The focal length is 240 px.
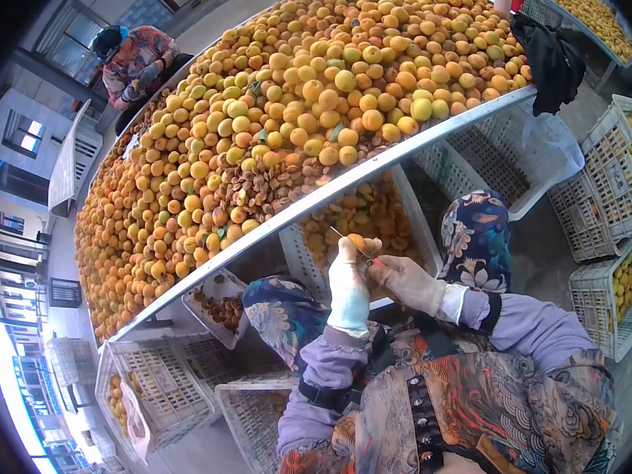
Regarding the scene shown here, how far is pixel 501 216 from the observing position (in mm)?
308

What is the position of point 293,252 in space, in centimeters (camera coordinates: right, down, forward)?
(-6.2, 4.1, 65.7)

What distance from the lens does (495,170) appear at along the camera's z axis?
2.340 ft

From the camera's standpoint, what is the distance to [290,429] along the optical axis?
262mm

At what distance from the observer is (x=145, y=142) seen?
0.546 metres

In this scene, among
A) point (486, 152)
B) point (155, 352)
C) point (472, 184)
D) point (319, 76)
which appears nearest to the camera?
point (319, 76)

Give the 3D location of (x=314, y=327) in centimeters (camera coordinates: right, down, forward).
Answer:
(-0.5, 16.9, 43.0)

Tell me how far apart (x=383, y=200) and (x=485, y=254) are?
408 millimetres

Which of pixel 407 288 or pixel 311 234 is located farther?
pixel 311 234

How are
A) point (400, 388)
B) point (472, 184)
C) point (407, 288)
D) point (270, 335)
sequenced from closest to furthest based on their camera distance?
point (400, 388) → point (407, 288) → point (270, 335) → point (472, 184)

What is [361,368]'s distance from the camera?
0.357m

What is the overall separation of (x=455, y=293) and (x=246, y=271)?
897 mm

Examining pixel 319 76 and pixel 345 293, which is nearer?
pixel 345 293

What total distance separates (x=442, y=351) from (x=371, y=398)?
0.433 ft

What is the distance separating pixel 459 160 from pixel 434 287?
0.429 m

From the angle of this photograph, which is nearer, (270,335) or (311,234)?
(270,335)

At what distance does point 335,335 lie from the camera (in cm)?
32.0

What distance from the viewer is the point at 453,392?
0.210 metres

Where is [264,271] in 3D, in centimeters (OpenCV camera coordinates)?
(-21.6, 14.2, 100.0)

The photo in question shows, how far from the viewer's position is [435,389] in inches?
9.13

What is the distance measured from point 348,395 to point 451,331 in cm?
20.2

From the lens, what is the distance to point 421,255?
2.153 ft

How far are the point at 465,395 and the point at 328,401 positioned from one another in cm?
19.4
